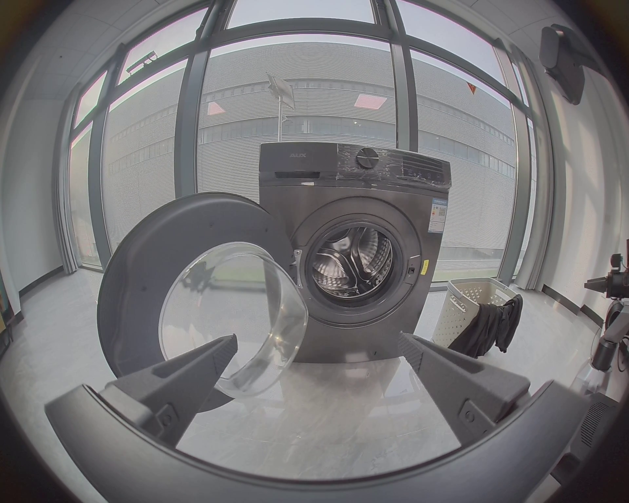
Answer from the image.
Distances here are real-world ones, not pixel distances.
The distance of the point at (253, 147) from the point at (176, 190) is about 60 cm.
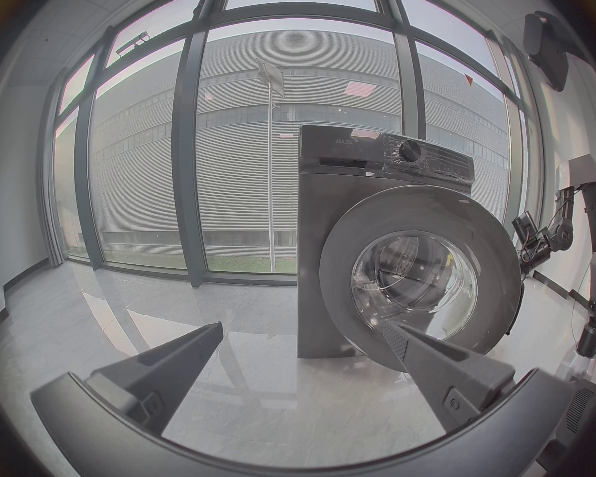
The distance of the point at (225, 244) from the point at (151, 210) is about 69 cm.
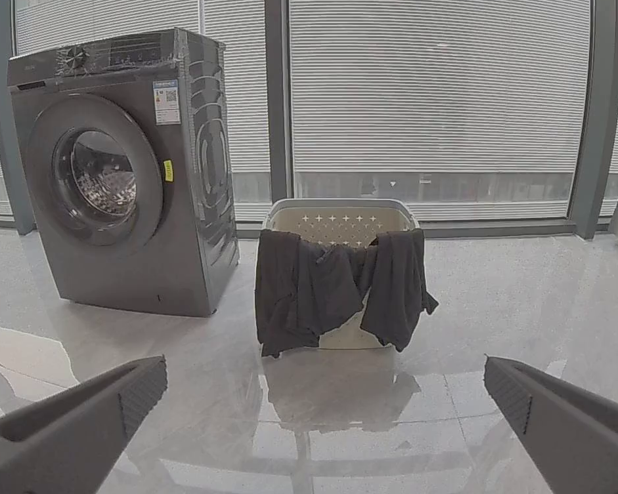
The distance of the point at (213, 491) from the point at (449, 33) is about 166 cm.
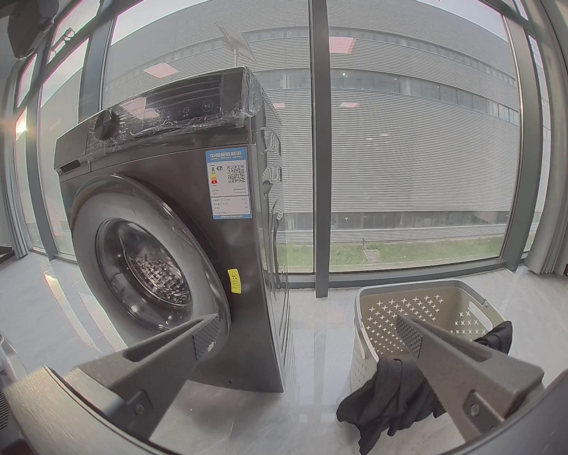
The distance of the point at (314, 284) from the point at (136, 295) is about 83 cm.
